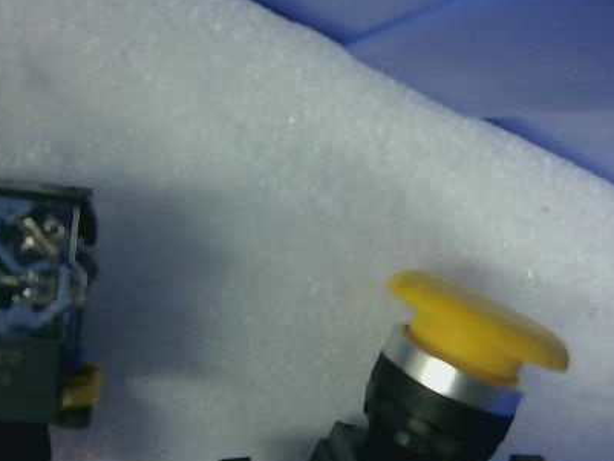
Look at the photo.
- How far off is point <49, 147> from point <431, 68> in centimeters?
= 8.7
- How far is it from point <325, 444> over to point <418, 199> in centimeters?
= 6.7
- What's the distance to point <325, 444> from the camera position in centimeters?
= 18.3
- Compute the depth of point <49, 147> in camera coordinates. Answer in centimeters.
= 16.3
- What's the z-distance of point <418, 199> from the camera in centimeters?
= 18.0
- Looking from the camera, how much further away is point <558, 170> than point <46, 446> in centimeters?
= 4.2
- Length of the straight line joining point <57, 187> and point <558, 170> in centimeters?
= 12.4
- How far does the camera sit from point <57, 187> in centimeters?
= 14.1
